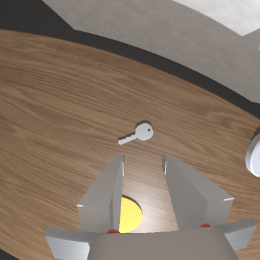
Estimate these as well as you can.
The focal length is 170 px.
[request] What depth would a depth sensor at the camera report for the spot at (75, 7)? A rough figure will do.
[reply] 60 cm
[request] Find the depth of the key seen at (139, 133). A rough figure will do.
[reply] 26 cm
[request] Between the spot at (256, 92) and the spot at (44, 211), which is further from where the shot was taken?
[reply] the spot at (256, 92)
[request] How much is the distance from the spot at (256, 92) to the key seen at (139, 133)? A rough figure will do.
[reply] 97 cm
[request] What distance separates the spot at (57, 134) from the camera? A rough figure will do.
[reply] 27 cm
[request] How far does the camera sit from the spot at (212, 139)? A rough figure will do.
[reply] 26 cm
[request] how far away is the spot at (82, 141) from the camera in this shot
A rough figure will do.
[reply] 27 cm
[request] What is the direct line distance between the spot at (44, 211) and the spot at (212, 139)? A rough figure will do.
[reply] 36 cm
